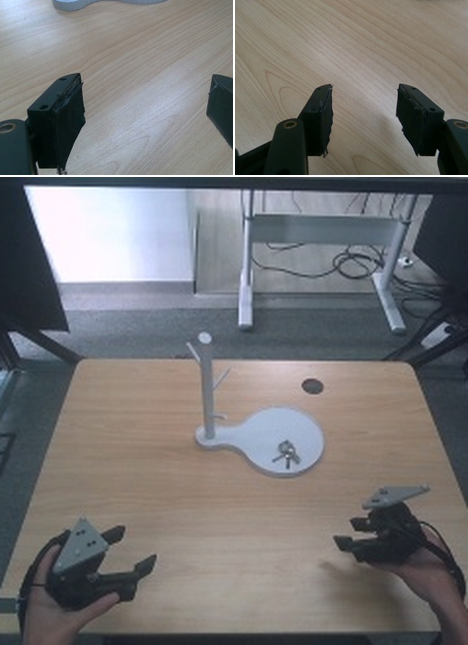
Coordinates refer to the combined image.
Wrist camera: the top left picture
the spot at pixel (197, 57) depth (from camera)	26.9 centimetres
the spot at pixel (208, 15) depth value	33.2 centimetres
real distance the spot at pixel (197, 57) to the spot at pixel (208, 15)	11.3 centimetres
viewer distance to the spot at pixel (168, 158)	18.6 centimetres
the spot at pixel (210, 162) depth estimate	18.2 centimetres
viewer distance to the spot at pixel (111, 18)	32.1 centimetres
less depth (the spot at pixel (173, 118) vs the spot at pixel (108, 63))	the spot at pixel (173, 118)
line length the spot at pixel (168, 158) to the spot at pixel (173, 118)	4.4 centimetres
